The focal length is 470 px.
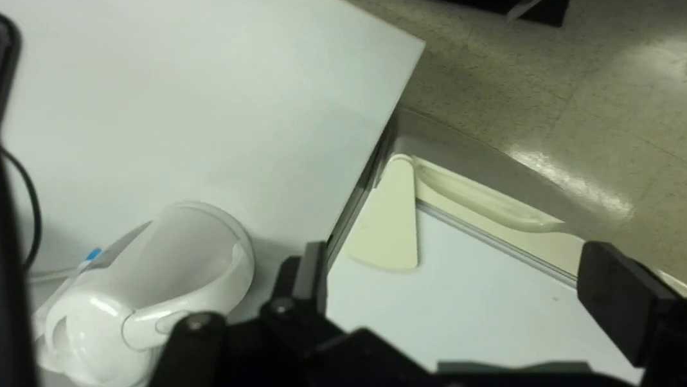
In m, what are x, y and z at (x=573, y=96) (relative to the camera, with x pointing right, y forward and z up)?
(0.637, 1.285, 0.268)

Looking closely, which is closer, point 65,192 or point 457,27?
point 65,192

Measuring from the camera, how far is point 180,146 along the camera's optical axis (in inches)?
26.48

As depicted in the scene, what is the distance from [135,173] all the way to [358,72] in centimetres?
35.2

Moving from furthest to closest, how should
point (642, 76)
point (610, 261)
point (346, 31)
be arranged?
point (642, 76) → point (346, 31) → point (610, 261)

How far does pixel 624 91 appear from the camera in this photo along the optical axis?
1.261 m

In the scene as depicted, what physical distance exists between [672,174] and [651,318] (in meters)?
1.442

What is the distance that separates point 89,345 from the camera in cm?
45.3

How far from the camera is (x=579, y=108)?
1289mm

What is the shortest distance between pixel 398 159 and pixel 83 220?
522 millimetres

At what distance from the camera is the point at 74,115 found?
69.2 cm

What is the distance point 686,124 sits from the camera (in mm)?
1255

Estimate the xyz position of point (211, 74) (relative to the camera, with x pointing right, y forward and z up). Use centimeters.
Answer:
(-17.5, 64.1, 15.7)

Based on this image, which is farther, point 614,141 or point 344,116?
point 614,141

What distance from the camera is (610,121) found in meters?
1.282

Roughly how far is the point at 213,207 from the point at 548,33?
1041 mm

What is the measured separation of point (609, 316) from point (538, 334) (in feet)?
1.281

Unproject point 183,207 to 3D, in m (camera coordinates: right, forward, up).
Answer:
(-0.231, 0.695, -0.020)

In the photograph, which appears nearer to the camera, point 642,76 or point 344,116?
point 344,116

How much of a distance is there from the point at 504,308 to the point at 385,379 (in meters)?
0.450

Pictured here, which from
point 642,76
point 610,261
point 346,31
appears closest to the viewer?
point 610,261

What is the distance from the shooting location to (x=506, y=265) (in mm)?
481

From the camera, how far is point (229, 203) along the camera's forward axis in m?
0.675
